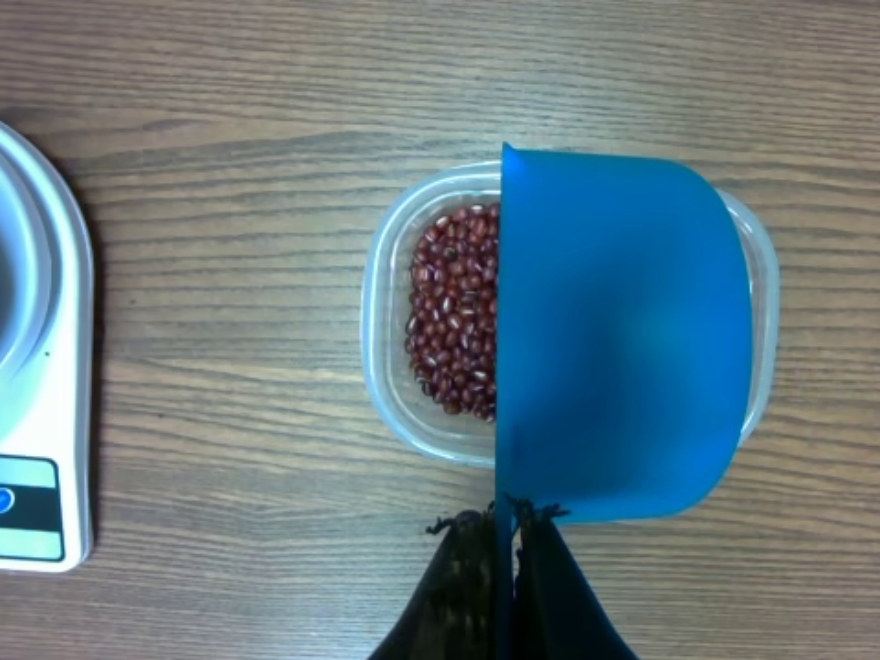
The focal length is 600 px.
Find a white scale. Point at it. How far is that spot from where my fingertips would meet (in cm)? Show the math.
Where the fingertips would meet: at (518, 545), depth ≈ 9.5 cm
White scale: at (13, 428), depth ≈ 27.8 cm
Forward = object depth - fingertip depth = 27.8 - 9.5 = 18.3 cm
Right of the fingertips ≈ -23.9 cm
Down from the fingertips ≈ 1.3 cm
Straight-line distance = √(forward² + right² + down²) = √(18.3² + (-23.9)² + 1.3²) = 30.1 cm
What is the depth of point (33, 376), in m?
0.28
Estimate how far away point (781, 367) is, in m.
0.31
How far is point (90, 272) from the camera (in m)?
0.28
